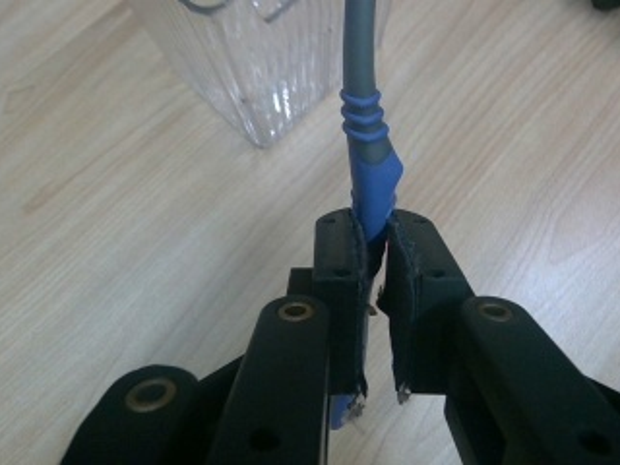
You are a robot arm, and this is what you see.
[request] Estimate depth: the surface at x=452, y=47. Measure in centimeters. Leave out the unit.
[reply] 24.0
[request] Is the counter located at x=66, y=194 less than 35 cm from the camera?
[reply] yes
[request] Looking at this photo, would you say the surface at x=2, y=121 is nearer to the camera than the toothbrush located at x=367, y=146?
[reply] no
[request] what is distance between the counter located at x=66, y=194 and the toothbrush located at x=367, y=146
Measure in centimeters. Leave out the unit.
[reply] 20.1
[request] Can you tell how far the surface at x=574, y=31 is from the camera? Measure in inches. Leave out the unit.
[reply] 9.4
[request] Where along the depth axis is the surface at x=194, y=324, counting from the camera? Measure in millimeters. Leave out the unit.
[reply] 208
